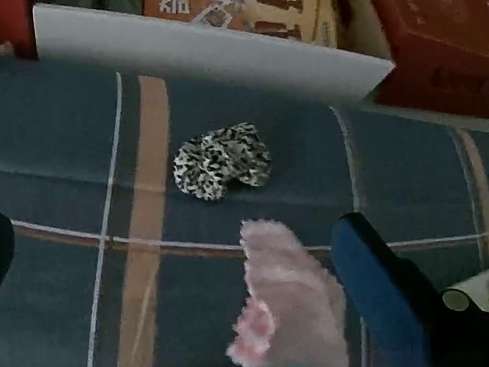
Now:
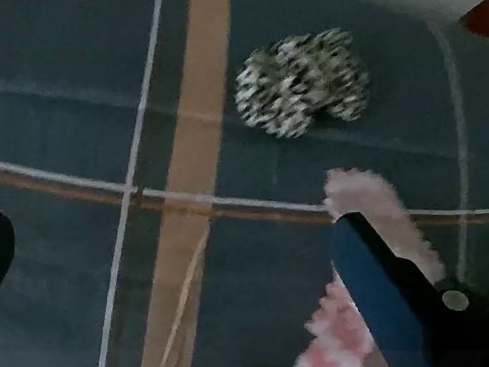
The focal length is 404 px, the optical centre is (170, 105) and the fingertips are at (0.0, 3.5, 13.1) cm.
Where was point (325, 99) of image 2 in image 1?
[233, 172]
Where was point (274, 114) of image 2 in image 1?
[200, 184]
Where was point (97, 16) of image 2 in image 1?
[76, 119]
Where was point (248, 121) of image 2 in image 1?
[183, 189]
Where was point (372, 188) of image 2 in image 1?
[275, 232]
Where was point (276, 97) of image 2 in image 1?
[200, 173]
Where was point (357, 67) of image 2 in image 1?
[260, 149]
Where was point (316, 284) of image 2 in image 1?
[236, 298]
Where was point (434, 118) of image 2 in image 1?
[330, 178]
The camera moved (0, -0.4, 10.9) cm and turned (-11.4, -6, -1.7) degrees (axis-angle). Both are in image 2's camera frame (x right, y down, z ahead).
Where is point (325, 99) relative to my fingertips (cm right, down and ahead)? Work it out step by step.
Same point in image 1: (233, 172)
Lens distortion: too large to triangulate
Estimated depth ≈ 20.8 cm
Right of the camera ≈ 8.4 cm
Down from the camera ≈ -0.3 cm
Offset = (right, down, depth) − fingertips = (8.4, -0.3, 20.8) − (0.0, 3.5, 13.1) = (8.4, -3.8, 7.7) cm
Between the fingers? no
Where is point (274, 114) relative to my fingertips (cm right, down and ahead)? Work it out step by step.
Same point in image 1: (200, 184)
Lens distortion: too large to triangulate
Estimated depth ≈ 21.5 cm
Right of the camera ≈ 5.7 cm
Down from the camera ≈ 0.5 cm
Offset = (right, down, depth) − fingertips = (5.7, 0.5, 21.5) − (0.0, 3.5, 13.1) = (5.7, -3.0, 8.4) cm
Between the fingers? no
